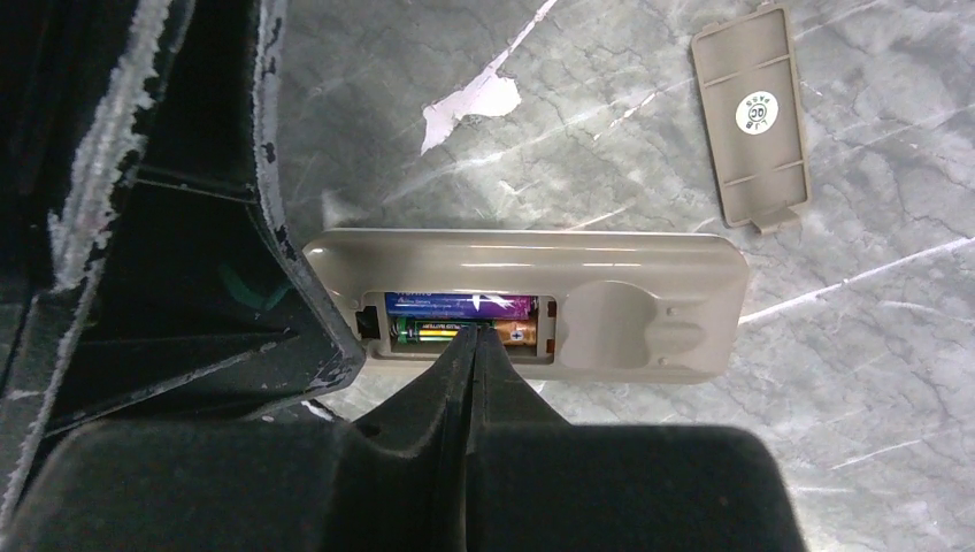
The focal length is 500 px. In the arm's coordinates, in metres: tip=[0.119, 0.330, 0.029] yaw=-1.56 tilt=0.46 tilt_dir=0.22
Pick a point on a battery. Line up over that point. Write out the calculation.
Battery: at (421, 305)
Where the gripper would land: (486, 303)
Offset right in the picture: about -0.016 m
Offset up in the picture: about 0.010 m
Picture right, in the arm's axes = (cos(yaw), sin(yaw)) = (cos(-1.56), sin(-1.56)) = (0.011, -1.000)
Picture up, in the arm's axes = (-sin(yaw), cos(yaw)) = (1.000, 0.011)
Move = offset right * picture right + offset up * picture up = -0.016 * (0.011, -1.000) + 0.010 * (1.000, 0.011) = (0.010, 0.016) m
Goal = tip + move = (0.119, 0.330) + (0.010, 0.016) = (0.129, 0.346) m
Distance to move = sqrt(0.010^2 + 0.016^2) = 0.019 m
Lined up before moving (within 0.02 m)? 0.019 < 0.02, so yes
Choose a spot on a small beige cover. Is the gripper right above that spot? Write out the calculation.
Small beige cover: at (743, 46)
Where the gripper would land: (486, 303)
Offset right in the picture: about 0.070 m
Offset up in the picture: about 0.079 m
Picture right, in the arm's axes = (cos(yaw), sin(yaw)) = (cos(-1.56), sin(-1.56)) = (0.011, -1.000)
Picture up, in the arm's axes = (-sin(yaw), cos(yaw)) = (1.000, 0.011)
Move = offset right * picture right + offset up * picture up = 0.070 * (0.011, -1.000) + 0.079 * (1.000, 0.011) = (0.080, -0.069) m
Goal = tip + move = (0.119, 0.330) + (0.080, -0.069) = (0.199, 0.261) m
Distance to move = sqrt(0.080^2 + (-0.069)^2) = 0.106 m
Lined up (within 0.02 m)? 0.106 >= 0.02, so no
